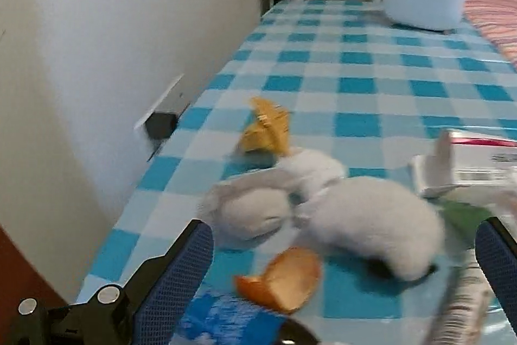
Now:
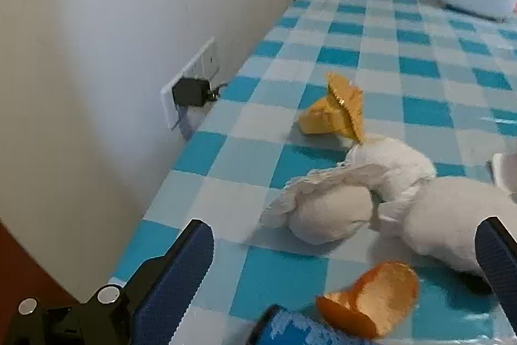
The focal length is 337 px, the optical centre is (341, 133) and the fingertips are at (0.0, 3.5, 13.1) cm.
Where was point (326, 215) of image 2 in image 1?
[242, 213]
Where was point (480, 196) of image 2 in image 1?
[379, 190]
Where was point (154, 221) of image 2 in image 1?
[120, 230]
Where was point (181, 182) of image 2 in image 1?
[143, 197]
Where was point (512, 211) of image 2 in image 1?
[412, 202]
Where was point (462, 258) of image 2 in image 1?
[361, 245]
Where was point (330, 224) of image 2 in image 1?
[245, 219]
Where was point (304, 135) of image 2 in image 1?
[243, 153]
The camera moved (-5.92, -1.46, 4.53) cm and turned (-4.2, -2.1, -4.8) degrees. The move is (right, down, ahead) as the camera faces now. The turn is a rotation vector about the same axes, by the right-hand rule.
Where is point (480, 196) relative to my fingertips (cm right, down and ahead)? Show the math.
In image 1: (379, 190)
Lens distortion: too large to triangulate
Depth by eye ≈ 21.2 cm
Right of the camera ≈ 9.4 cm
Down from the camera ≈ 4.2 cm
From the fingertips = (right, down, depth) - fingertips = (9.4, 4.2, 21.2) - (0.0, 3.5, 13.1) = (9.4, 0.7, 8.1) cm
Would closing now pinch that exact spot? no
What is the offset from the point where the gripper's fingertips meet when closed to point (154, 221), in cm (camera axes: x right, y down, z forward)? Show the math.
In image 1: (120, 230)
Lens distortion: too large to triangulate
Depth by eye ≈ 22.8 cm
Right of the camera ≈ -14.7 cm
Down from the camera ≈ 6.9 cm
From the fingertips = (right, down, depth) - fingertips = (-14.7, 6.9, 22.8) - (0.0, 3.5, 13.1) = (-14.7, 3.4, 9.7) cm
Would closing now pinch that exact spot? no
